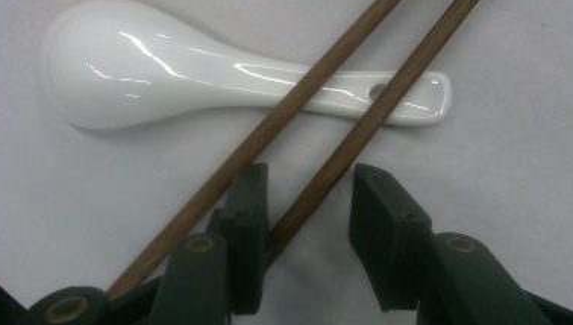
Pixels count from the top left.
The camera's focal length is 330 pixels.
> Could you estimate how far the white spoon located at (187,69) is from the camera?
Around 0.104 m.
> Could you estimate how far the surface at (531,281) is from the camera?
Around 0.109 m.
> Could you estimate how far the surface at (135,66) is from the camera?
Around 0.104 m.
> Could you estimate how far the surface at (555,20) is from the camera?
Around 0.109 m.
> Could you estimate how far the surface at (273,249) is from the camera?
Around 0.105 m.
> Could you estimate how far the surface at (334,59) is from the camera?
Around 0.108 m.
